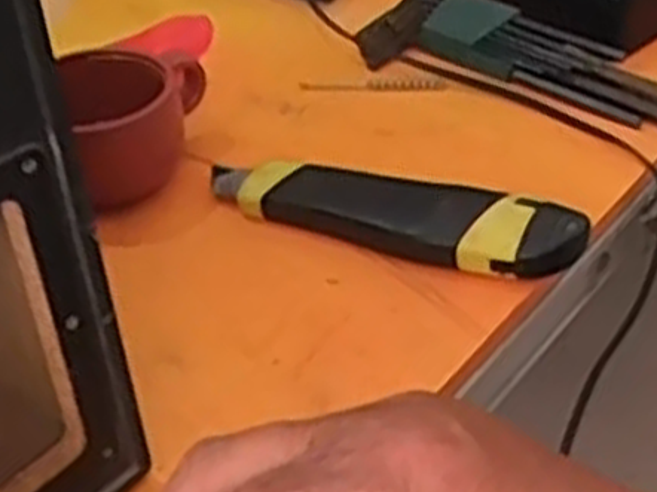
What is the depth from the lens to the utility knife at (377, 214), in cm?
47.0
